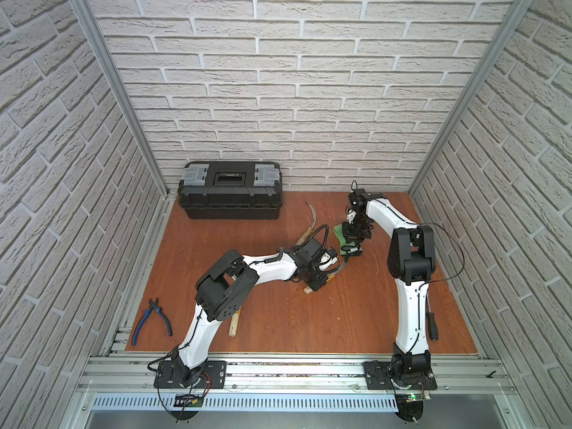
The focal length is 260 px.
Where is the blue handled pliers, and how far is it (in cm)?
(153, 305), 87.6 cm
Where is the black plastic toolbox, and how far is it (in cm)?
(208, 189), 99.7 cm
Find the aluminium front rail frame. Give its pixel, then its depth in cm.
(334, 376), 77.2 cm
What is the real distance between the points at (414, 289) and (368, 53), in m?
0.715
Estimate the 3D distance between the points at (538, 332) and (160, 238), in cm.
124.6
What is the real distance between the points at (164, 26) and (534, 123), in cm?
105.0
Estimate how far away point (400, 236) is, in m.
0.615
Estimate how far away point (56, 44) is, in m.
0.642
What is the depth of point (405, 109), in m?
0.964
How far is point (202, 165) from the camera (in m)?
1.086
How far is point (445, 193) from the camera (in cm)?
102.9
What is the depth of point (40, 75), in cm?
59.4
